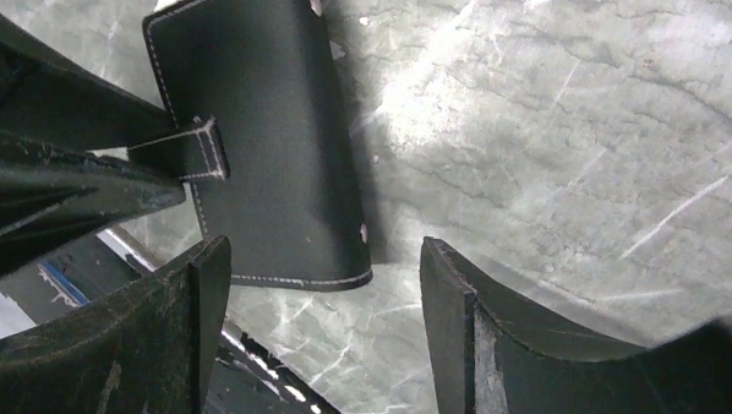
In camera coordinates, the spot at (710,179) has a depth of 12.9 centimetres.
In camera coordinates, the spot at (334,129) has a depth of 16.4 centimetres.
In camera coordinates, the spot at (82,114) has a depth of 19.6 centimetres.
In camera coordinates, the spot at (56,148) has a depth of 16.4 centimetres.
In camera coordinates, the spot at (393,121) has a depth of 16.9 centimetres.
In camera coordinates, the spot at (634,267) has a depth of 14.3 centimetres.
Seen from the camera, the spot at (514,392) lies at a depth of 6.9 centimetres.
